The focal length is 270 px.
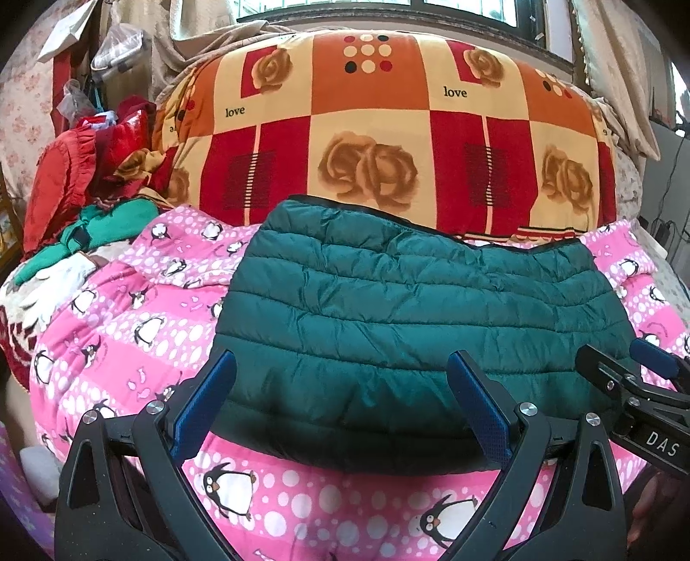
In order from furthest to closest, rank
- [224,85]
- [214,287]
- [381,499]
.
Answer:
[224,85]
[214,287]
[381,499]

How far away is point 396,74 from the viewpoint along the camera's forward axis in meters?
0.453

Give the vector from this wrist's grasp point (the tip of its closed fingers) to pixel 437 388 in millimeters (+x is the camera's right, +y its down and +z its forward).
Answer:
(62, 33, 23)

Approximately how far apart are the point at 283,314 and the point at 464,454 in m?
0.169

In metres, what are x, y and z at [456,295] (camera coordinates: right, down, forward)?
(0.096, 0.011, 0.207)

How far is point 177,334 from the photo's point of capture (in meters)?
0.286

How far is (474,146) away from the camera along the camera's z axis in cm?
47.3

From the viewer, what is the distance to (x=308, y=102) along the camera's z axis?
0.502m

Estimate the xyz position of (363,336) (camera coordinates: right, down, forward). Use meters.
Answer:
(0.016, 0.039, 0.188)

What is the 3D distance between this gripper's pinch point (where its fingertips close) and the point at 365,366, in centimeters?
4.8

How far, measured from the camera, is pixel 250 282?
0.225m

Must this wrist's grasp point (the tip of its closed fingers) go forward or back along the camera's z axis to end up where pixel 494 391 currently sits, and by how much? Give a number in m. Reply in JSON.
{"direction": "back", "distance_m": 0.055}

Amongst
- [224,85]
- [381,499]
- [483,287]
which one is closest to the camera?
[381,499]

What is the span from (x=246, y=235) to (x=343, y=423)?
42.4 cm

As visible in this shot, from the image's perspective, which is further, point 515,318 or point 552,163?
point 552,163

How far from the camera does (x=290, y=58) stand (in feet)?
1.536

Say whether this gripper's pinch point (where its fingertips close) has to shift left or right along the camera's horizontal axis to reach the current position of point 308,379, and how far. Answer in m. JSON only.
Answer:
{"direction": "left", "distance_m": 0.021}

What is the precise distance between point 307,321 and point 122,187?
62.8 cm

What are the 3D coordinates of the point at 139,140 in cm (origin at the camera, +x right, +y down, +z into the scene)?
(-55.4, -39.0, 49.4)

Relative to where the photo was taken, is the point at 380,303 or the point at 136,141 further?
the point at 136,141

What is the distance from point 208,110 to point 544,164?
0.859 meters

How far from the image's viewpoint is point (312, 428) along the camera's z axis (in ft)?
0.498

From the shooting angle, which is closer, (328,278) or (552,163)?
(328,278)

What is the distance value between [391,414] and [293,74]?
680 millimetres

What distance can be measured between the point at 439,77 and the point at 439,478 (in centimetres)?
70.1

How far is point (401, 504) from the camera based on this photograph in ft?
0.512

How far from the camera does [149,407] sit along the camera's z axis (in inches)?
2.46
